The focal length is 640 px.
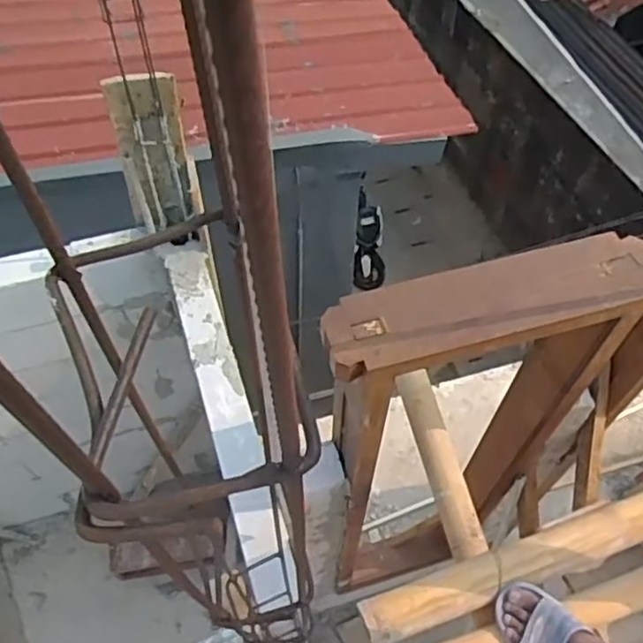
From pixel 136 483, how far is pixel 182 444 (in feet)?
0.738

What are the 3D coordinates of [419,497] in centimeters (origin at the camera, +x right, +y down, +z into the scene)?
(42.5, 76.8, 277.6)

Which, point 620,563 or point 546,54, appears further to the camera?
point 620,563

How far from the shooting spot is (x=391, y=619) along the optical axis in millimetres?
1055

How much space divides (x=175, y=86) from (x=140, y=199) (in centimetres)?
30.2

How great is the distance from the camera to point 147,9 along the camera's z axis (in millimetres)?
1143

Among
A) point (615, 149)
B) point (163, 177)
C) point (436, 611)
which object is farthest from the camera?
point (163, 177)

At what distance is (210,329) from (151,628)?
1514 mm

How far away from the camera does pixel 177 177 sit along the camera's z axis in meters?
1.577

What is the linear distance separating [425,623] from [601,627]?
0.303 metres

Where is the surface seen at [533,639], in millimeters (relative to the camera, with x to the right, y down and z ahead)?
(337, 505, 1010)

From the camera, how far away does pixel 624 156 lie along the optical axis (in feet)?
2.239

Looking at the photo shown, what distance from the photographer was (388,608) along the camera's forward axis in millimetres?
1066

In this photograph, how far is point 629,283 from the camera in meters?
1.002

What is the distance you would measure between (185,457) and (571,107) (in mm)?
2248

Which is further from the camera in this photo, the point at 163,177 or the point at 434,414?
the point at 163,177

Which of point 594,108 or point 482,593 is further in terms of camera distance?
point 482,593

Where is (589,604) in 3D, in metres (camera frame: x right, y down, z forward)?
(0.455, 0.481, 1.082)

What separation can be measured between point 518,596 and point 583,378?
0.423 meters

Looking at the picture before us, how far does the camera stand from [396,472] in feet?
9.400

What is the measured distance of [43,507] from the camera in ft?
8.304

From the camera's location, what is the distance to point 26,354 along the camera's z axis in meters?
1.796

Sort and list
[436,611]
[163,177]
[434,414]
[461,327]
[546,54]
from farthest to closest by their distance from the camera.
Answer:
[163,177] → [434,414] → [436,611] → [461,327] → [546,54]
